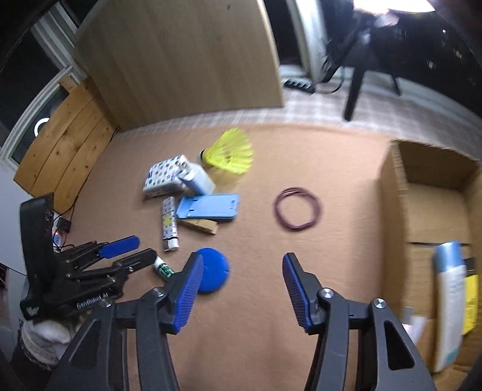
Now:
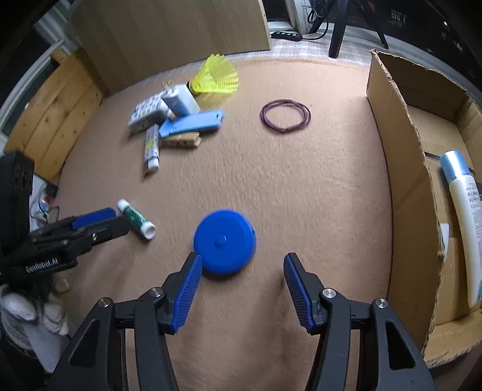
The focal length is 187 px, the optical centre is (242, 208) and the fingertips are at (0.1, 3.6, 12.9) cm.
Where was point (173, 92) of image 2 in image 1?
[188, 174]
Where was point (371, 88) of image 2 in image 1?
[383, 175]
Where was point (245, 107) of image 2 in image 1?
[258, 192]
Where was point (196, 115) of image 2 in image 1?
[211, 196]
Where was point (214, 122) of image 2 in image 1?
[229, 212]
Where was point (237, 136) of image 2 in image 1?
[252, 228]
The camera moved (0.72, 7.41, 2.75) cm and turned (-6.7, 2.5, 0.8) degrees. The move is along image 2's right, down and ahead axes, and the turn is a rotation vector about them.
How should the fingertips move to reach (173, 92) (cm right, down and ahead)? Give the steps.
Same point in image 1: (188, 174)
Lens distortion: too large to triangulate
Depth by eye ≈ 18.4 cm
Right of the camera ≈ -8.4 cm
Down from the camera ≈ -14.2 cm
From the fingertips = (right, down, depth) − fingertips = (-8.4, -14.2, 18.4) − (0.1, 3.6, 12.9) = (-8.5, -17.8, 5.5) cm
Between the fingers? no
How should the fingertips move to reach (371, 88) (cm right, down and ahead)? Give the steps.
Same point in image 1: (383, 175)
Lens distortion: too large to triangulate
Depth by eye ≈ 13.5 cm
Right of the camera ≈ 14.2 cm
Down from the camera ≈ -13.2 cm
From the fingertips = (right, down, depth) − fingertips = (14.2, -13.2, 13.5) − (0.1, 3.6, 12.9) = (14.1, -16.8, 0.6) cm
Between the fingers? no
